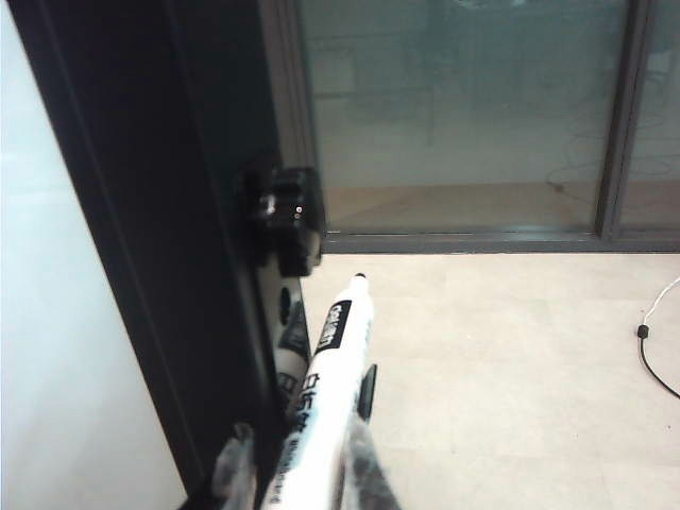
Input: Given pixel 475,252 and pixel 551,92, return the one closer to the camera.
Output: Pixel 551,92 is closest.
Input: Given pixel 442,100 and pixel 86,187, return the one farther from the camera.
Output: Pixel 442,100.
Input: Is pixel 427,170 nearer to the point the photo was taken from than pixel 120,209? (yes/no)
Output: No.
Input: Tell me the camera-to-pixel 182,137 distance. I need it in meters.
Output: The camera is 0.08 m from pixel 182,137.
